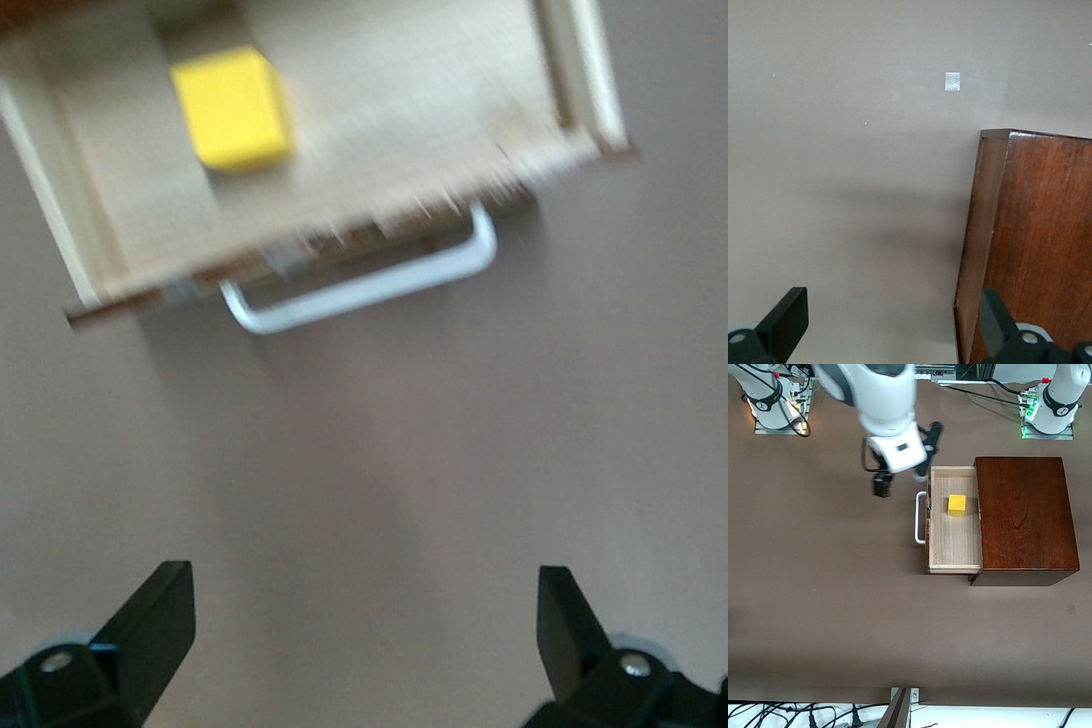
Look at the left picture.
Measured sideways from the fingers, the position of the handle at pixel <361, 287> is 18mm to the left.
Measured sideways from the fingers, the position of the drawer at pixel <422, 78> is 20mm to the right.
The axial distance from the jaws to the handle at pixel <361, 287> is 228mm.
